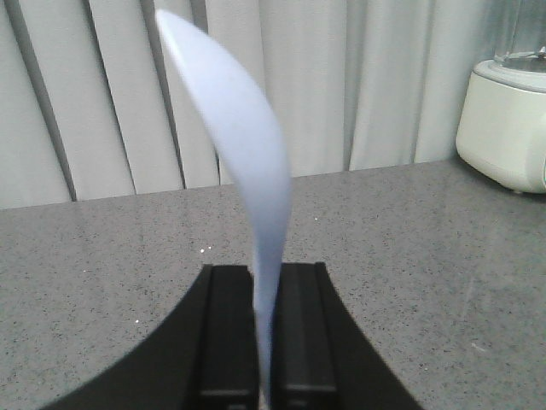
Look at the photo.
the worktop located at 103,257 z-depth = 0.559 meters
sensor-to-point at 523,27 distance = 0.619 meters
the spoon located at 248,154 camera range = 0.094 meters
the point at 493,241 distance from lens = 0.555 meters
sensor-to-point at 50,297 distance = 0.495 meters
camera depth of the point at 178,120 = 0.655 meters
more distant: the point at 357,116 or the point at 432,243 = The point at 357,116
